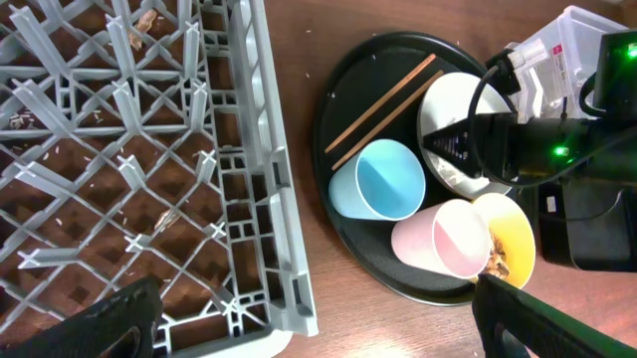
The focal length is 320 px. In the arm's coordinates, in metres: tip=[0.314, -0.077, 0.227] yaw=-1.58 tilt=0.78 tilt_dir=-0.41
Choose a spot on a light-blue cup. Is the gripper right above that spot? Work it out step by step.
Light-blue cup: pixel (376, 184)
Going straight down, the gripper lands at: (226, 271)
Error right in the picture ≈ 0.150 m
Error up in the picture ≈ 0.093 m
Picture right, in the arm's axes = (cos(yaw), sin(yaw)) = (cos(-1.58), sin(-1.58)) = (-0.009, -1.000)
Picture up, in the arm's axes = (-sin(yaw), cos(yaw)) = (1.000, -0.009)
Move = error right × picture right + error up × picture up = 0.150 × (-0.009, -1.000) + 0.093 × (1.000, -0.009) = (0.092, -0.151) m
New position = tip + move = (0.314, -0.077) + (0.092, -0.151) = (0.406, -0.228) m
Length of the move = √(0.092² + (-0.151)²) = 0.177 m
Lined up (within 0.02 m)? 0.177 ≥ 0.02, so no
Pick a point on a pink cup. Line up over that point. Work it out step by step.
Pink cup: pixel (448, 244)
Going straight down, the gripper lands at: (226, 271)
Error right in the picture ≈ 0.241 m
Error up in the picture ≈ 0.031 m
Picture right, in the arm's axes = (cos(yaw), sin(yaw)) = (cos(-1.58), sin(-1.58)) = (-0.009, -1.000)
Picture up, in the arm's axes = (-sin(yaw), cos(yaw)) = (1.000, -0.009)
Move = error right × picture right + error up × picture up = 0.241 × (-0.009, -1.000) + 0.031 × (1.000, -0.009) = (0.029, -0.241) m
New position = tip + move = (0.314, -0.077) + (0.029, -0.241) = (0.343, -0.318) m
Length of the move = √(0.029² + (-0.241)²) = 0.243 m
Lined up before moving (within 0.02 m)? 0.243 ≥ 0.02, so no
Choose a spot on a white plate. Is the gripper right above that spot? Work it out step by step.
White plate: pixel (448, 95)
Going straight down, the gripper lands at: (226, 271)
Error right in the picture ≈ 0.288 m
Error up in the picture ≈ 0.243 m
Picture right, in the arm's axes = (cos(yaw), sin(yaw)) = (cos(-1.58), sin(-1.58)) = (-0.009, -1.000)
Picture up, in the arm's axes = (-sin(yaw), cos(yaw)) = (1.000, -0.009)
Move = error right × picture right + error up × picture up = 0.288 × (-0.009, -1.000) + 0.243 × (1.000, -0.009) = (0.240, -0.290) m
New position = tip + move = (0.314, -0.077) + (0.240, -0.290) = (0.554, -0.367) m
Length of the move = √(0.240² + (-0.290)²) = 0.376 m
Lined up (within 0.02 m)? 0.376 ≥ 0.02, so no
